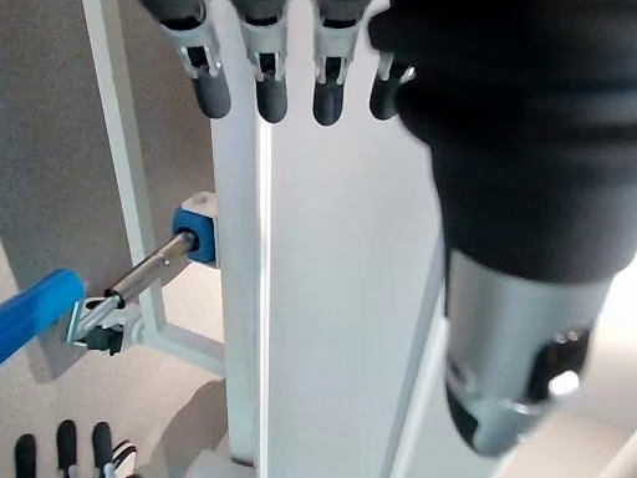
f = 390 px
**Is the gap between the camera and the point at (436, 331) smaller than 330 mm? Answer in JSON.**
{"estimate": true}

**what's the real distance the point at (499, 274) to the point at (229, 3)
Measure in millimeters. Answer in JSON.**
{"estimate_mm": 166}

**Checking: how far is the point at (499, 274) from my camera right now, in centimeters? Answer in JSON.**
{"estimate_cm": 6.5}

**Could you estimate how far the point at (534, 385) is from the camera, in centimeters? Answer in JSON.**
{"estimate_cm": 7.3}

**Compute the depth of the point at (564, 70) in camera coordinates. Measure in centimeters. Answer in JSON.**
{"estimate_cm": 4.8}

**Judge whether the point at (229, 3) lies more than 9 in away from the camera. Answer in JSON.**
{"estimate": false}

